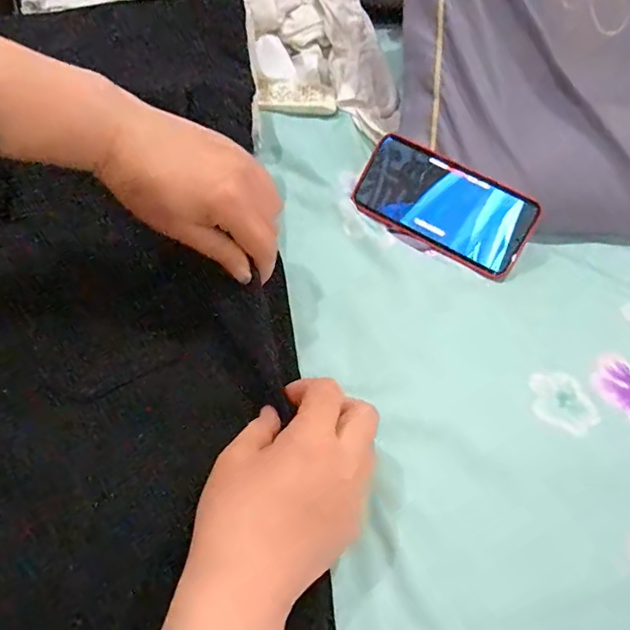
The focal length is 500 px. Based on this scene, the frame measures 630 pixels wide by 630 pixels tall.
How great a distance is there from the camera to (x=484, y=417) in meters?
0.360

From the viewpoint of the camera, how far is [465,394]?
36.8 centimetres

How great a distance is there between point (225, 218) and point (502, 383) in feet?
0.776

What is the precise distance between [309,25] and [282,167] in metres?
0.209

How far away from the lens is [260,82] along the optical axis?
546mm

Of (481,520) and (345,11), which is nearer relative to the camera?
(481,520)

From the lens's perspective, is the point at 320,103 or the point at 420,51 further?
the point at 320,103

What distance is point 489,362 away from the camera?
386 mm

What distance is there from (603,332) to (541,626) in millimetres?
242

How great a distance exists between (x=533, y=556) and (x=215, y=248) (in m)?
0.282

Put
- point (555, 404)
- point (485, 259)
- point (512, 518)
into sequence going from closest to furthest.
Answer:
point (512, 518) < point (555, 404) < point (485, 259)

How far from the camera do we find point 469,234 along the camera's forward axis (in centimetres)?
45.3

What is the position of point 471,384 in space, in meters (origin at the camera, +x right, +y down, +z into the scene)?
(0.117, 0.052, 0.373)

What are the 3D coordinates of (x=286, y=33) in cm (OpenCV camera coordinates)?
(-3.2, -32.3, 57.0)

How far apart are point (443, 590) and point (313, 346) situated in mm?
178

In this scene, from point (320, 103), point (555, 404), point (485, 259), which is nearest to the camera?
point (555, 404)

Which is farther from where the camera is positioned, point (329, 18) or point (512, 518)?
point (329, 18)

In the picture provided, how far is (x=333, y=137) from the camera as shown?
0.523 metres

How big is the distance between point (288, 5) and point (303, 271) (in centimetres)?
34.8

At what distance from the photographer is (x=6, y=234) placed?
31.8 centimetres

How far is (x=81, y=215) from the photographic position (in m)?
0.330

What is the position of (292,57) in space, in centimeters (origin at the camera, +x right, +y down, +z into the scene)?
(-2.6, -30.6, 59.0)

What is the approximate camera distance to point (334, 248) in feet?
1.426
